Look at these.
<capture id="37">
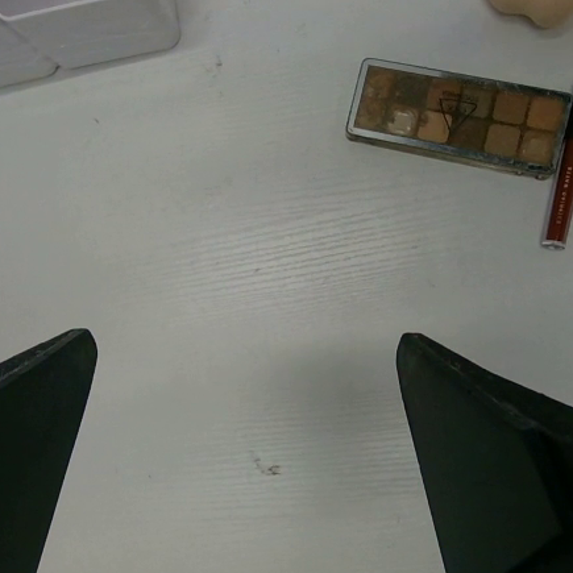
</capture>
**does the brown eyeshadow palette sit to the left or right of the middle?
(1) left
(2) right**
2

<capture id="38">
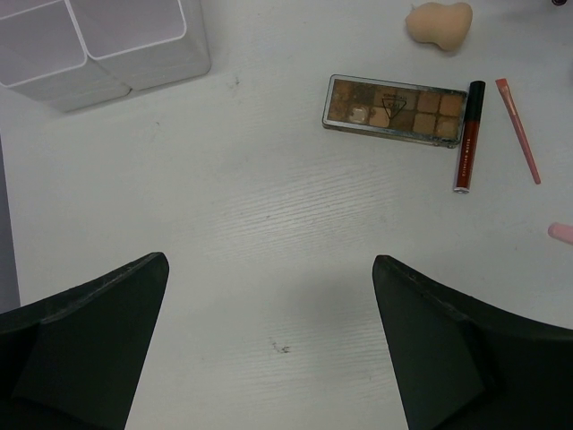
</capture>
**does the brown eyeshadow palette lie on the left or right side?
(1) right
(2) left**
1

